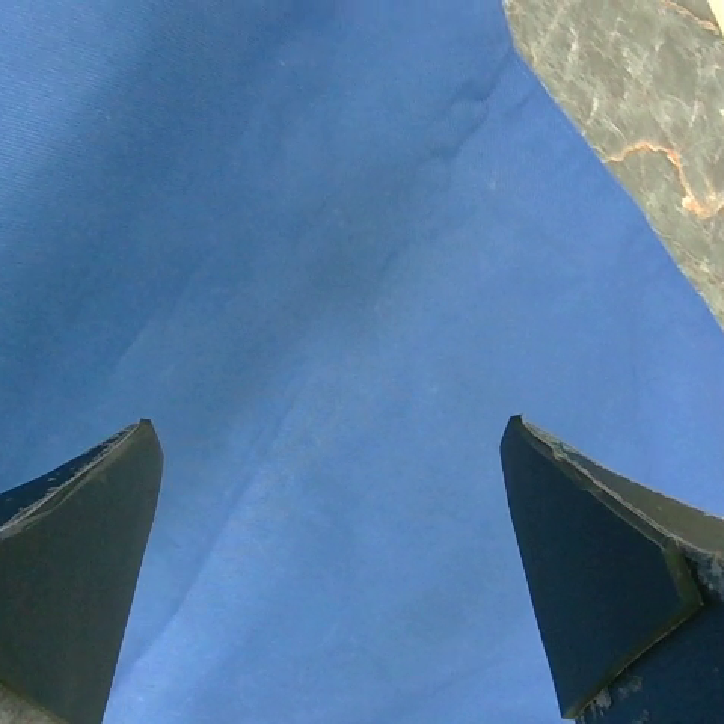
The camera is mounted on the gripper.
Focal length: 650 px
Q1. Are the gripper fingertips closer than 0.16 m to the cloth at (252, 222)? True or false?
A1. True

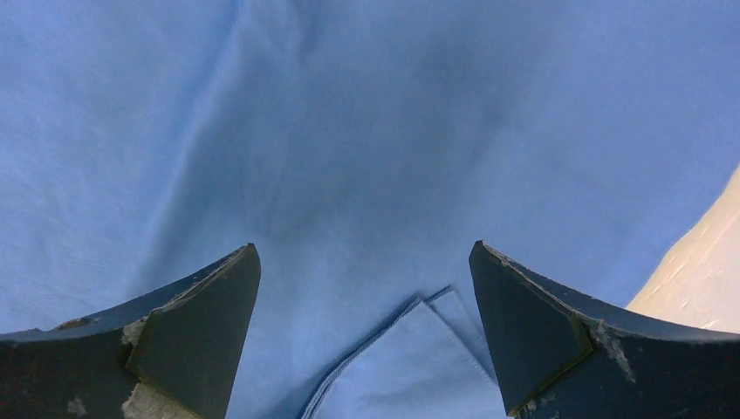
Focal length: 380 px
Q2. Are the gripper fingertips closer than 0.037 m to the cloth at (363, 133)? True or false?
A2. False

